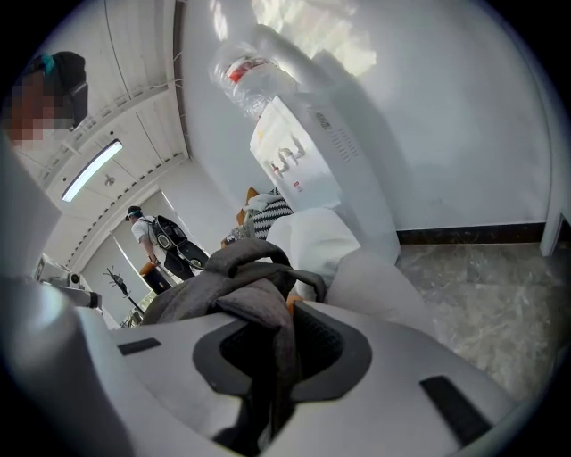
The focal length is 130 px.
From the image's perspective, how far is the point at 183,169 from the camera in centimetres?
256.8

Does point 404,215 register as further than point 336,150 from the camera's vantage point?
Yes

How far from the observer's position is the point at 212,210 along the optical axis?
9.328ft

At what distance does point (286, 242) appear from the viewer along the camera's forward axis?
43.7 cm

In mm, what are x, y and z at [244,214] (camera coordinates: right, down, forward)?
(-604, -287, 1892)

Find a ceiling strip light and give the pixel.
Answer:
[92,169]

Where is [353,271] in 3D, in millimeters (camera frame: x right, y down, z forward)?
(97, 53, 177)

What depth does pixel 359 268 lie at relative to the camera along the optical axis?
175 millimetres

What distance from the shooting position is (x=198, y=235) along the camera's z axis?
279.6 cm

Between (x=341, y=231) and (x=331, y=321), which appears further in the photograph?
(x=341, y=231)

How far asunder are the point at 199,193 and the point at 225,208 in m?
0.72

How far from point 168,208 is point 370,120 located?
376.4 centimetres

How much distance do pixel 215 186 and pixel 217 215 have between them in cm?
68.0

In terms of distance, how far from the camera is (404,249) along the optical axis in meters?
0.56

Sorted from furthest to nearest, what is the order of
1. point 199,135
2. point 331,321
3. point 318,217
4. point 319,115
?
point 199,135, point 319,115, point 318,217, point 331,321

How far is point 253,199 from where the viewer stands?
101.2 centimetres

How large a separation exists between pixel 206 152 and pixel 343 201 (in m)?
2.40

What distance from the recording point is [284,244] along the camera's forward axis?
44.8 cm
